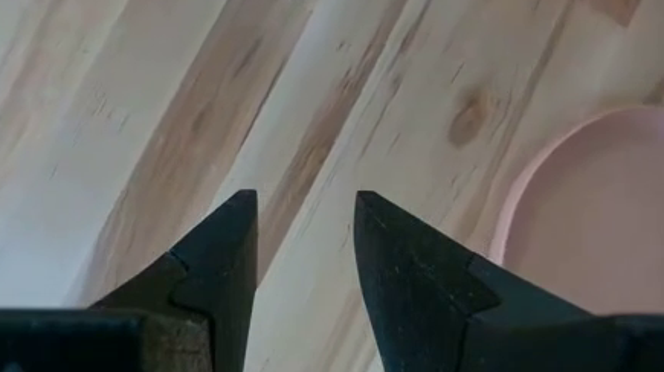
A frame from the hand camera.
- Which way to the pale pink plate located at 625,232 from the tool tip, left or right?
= right
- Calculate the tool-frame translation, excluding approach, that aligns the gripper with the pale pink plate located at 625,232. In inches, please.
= 8.2 to the right; 4.3 down
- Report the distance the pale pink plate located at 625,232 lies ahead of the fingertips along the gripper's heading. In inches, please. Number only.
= 6.5
